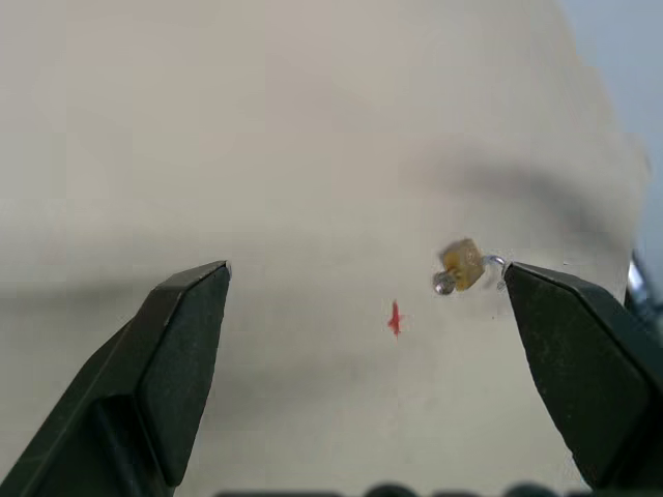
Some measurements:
From the camera's viewpoint, the farther of the spot at (563, 215) and the lock near (461, 263) is the spot at (563, 215).
The distance separating the lock near (461, 263) and the spot at (191, 419) is roughly 6.8 inches.
Measured from the camera, the closer of the spot at (164, 287) and the spot at (485, 170) is the spot at (164, 287).
The camera depth at the spot at (622, 475) is 2.6 inches.
In camera coordinates, the spot at (432, 399) has a depth of 7.0 inches.
